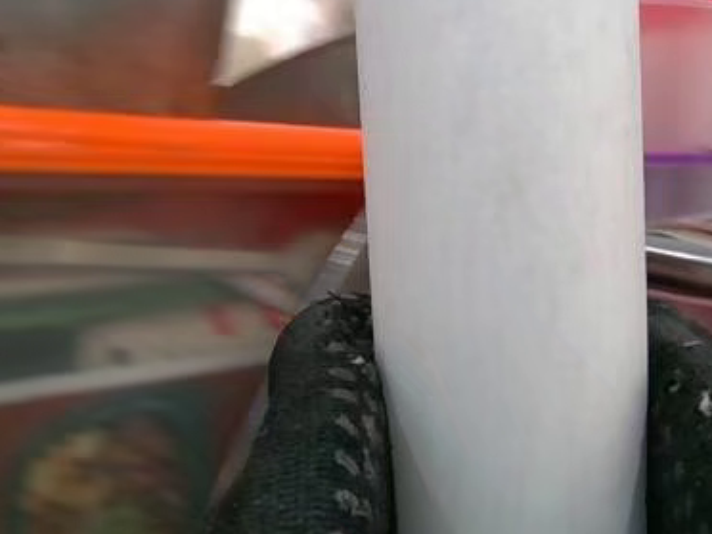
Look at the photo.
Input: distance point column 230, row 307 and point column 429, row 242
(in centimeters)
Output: Best guess: 23.2 cm.
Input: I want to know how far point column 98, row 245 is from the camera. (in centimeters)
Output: Estimated at 26.8 cm.
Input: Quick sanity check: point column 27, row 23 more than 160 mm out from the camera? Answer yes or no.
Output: Yes
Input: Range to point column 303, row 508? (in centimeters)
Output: 6.0 cm, roughly.
